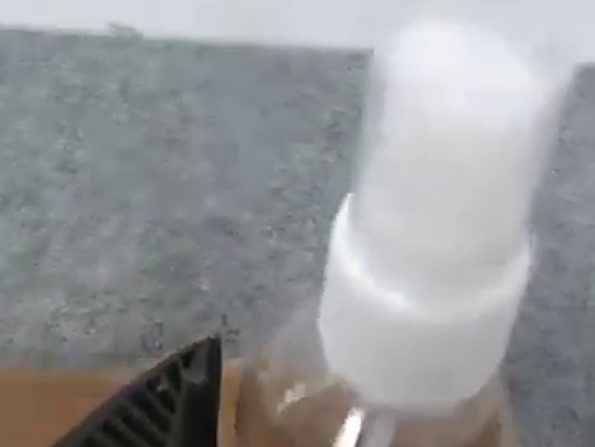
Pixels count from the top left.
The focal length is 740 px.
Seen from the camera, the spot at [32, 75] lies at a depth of 38.4 cm.
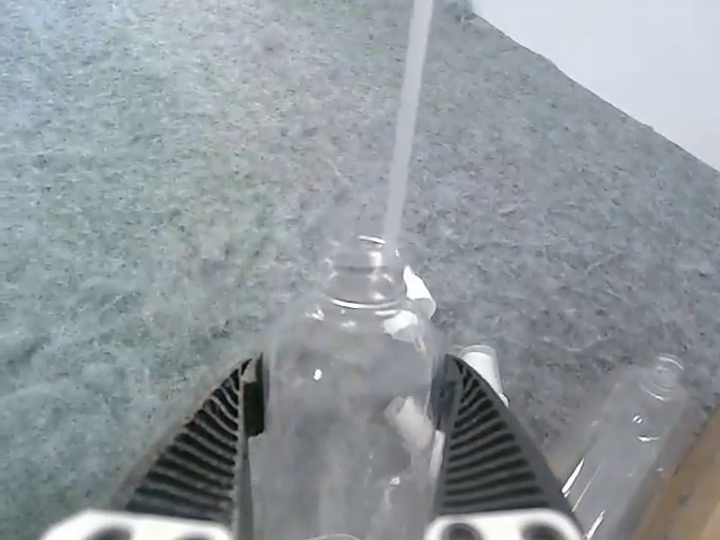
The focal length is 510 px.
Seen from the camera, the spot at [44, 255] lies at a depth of 24.8 cm.
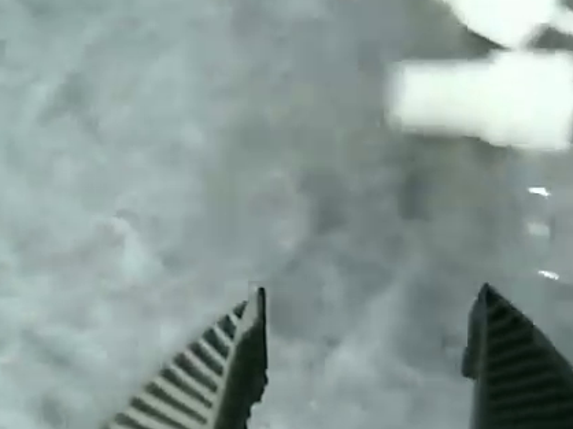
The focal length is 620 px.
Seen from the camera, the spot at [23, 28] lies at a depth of 17.5 cm.
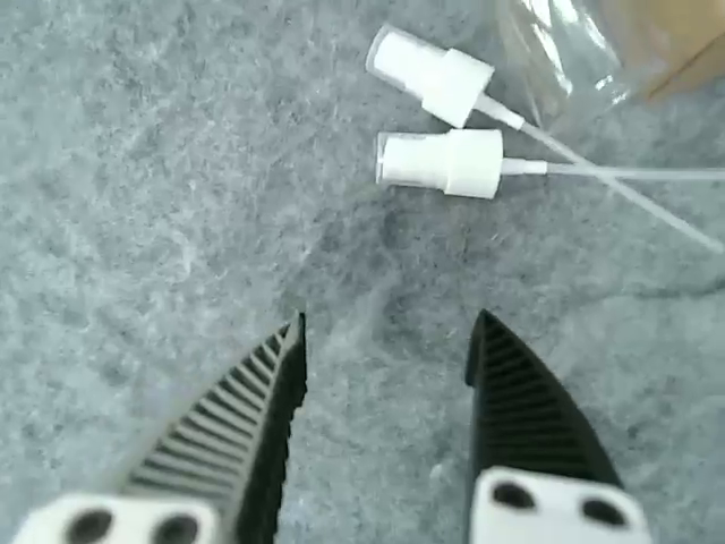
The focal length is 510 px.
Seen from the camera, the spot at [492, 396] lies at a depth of 10.2 cm.
